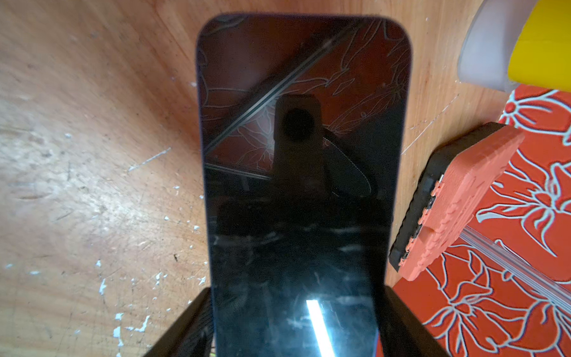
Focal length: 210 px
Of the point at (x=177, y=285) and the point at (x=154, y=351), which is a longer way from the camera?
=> It would be the point at (x=177, y=285).
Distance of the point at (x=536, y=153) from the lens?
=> The camera is 40.5 cm from the point at (x=536, y=153).
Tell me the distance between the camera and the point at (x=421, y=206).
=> Looks like 32.3 cm.
